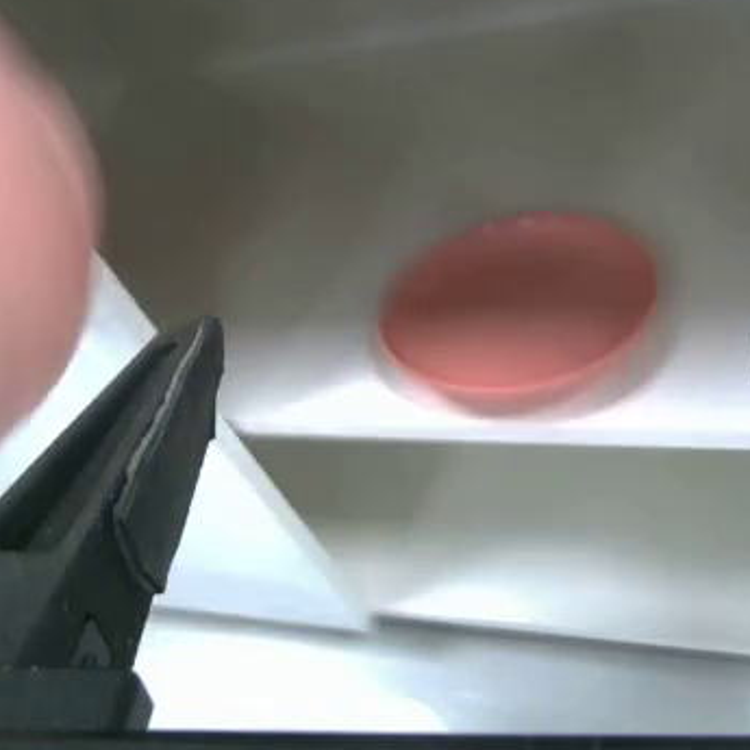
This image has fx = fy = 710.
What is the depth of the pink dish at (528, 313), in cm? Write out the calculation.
Physical size ≈ 17.2 cm
Endpoints: (379, 313), (655, 313)
Size in pixels = 655 - 379 = 276 px
Distance from the camera = focal length · physical size / size in pixels = 710 · 17.2 / 276 = 44.2 cm
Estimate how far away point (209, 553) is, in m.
0.585
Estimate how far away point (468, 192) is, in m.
0.563
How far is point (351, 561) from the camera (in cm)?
67.4
